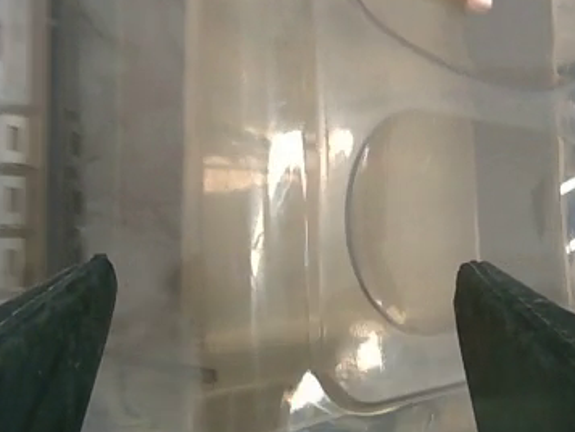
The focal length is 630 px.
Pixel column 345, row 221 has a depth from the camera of 15.6cm.
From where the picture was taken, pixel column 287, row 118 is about 14.8cm away.
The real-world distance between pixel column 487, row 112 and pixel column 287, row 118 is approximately 8.2cm.
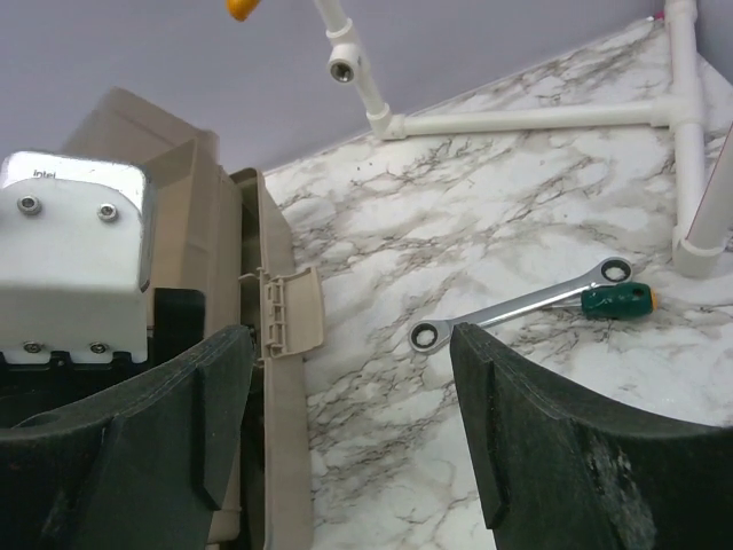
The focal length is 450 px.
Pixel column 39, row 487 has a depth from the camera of 5.6cm.
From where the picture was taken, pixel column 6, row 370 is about 15.7cm away.
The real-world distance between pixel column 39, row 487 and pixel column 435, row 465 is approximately 40.5cm.
